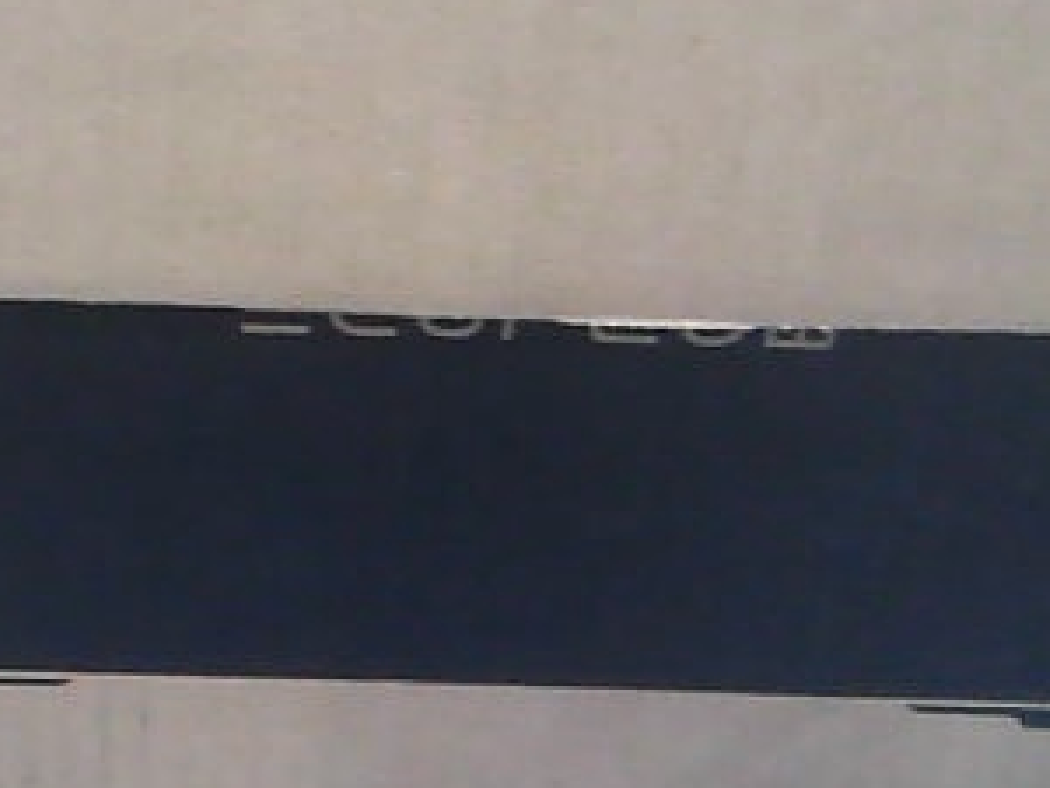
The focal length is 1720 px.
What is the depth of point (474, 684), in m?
0.276
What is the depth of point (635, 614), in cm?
26.8
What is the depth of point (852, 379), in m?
0.247
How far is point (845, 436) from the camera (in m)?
0.251
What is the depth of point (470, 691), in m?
0.276
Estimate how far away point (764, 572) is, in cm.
26.3
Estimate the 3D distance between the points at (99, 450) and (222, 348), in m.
0.025
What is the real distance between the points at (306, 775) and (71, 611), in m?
0.050
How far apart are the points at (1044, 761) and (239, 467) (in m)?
0.144
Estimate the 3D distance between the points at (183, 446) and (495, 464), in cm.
4.6
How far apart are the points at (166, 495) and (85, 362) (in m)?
0.026
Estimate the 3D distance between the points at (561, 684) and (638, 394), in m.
0.055
